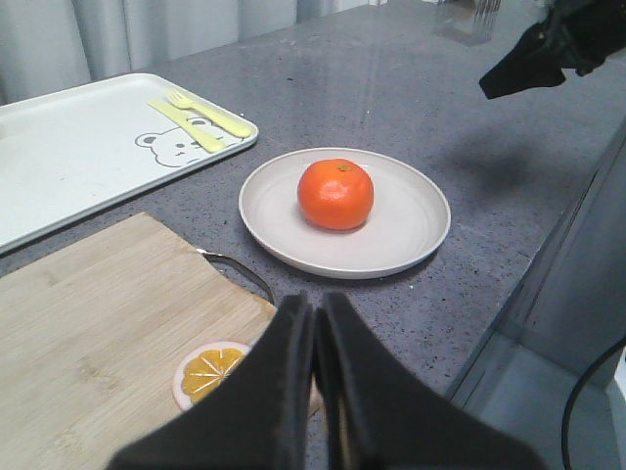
Poking the tray at (85, 147) so it moves away from the image's vertical centre line: right or left side? -> Right
If the photo were rotated a quarter turn clockwise, would the wooden cutting board at (103, 317) end up nearer the bottom or top? -> Top
